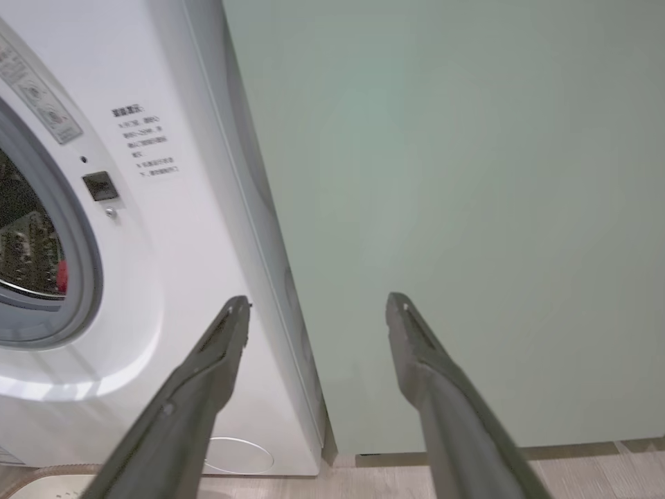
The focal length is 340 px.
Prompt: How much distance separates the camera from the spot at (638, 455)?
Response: 18.7 in

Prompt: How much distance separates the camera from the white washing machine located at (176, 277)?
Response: 11.1 in

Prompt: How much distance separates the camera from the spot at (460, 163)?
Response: 9.2 in

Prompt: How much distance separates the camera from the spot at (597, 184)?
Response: 9.5 in

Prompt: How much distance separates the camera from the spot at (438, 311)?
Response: 12.0 in

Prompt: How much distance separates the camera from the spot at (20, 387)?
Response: 16.0 in

